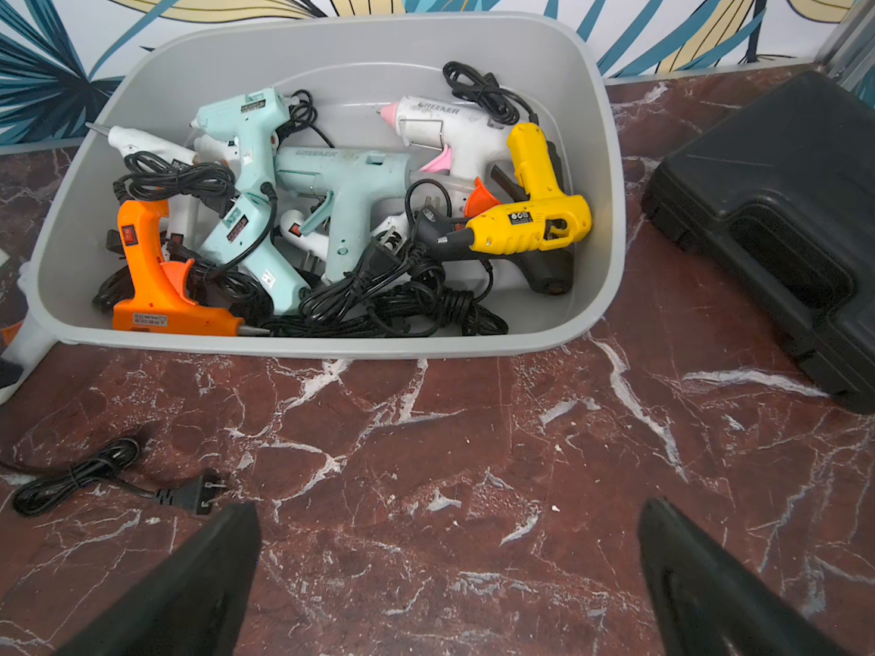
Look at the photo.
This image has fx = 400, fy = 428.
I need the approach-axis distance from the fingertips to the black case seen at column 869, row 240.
Approx. 22.0 cm.
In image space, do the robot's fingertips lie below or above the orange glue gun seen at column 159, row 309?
The robot's fingertips appear below the orange glue gun seen at column 159, row 309 in the picture.
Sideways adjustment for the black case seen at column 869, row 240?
Best guess: 31.0 cm to the right.
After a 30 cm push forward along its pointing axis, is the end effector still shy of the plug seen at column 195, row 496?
no
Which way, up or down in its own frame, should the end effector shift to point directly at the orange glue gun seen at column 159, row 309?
You'd move down.
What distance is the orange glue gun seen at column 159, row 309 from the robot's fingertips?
Approximately 33.4 cm.
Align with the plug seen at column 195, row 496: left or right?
Should be left.
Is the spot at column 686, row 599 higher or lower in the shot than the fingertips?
The spot at column 686, row 599 is lower in the shot.
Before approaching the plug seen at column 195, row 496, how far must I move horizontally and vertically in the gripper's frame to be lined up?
You'd move 19.9 cm to the left and 18.6 cm down.
